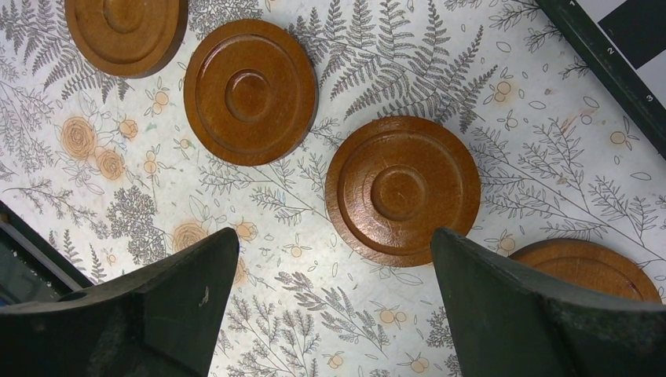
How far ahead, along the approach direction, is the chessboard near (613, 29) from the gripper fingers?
116 mm.

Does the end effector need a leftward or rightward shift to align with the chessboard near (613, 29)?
Right.

